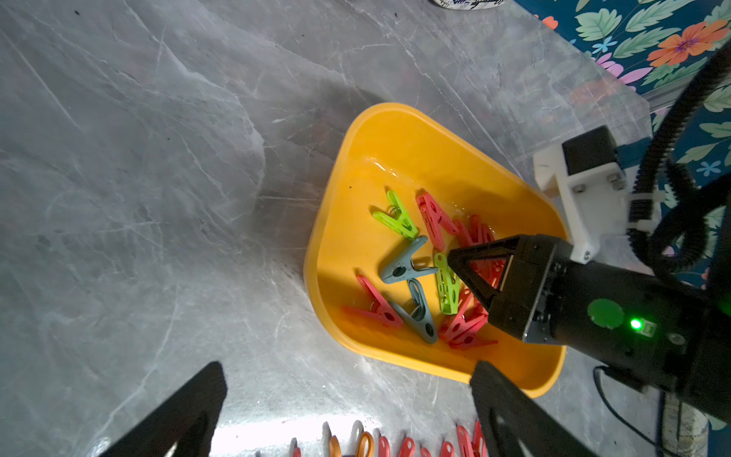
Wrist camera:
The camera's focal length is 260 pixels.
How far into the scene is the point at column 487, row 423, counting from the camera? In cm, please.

8.9 centimetres

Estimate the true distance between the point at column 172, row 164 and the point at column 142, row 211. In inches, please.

1.4 inches

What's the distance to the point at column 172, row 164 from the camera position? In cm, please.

18.2 centimetres

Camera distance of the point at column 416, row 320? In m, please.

0.228 metres

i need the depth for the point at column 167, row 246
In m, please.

0.175 metres

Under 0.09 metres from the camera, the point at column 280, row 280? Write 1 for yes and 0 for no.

0

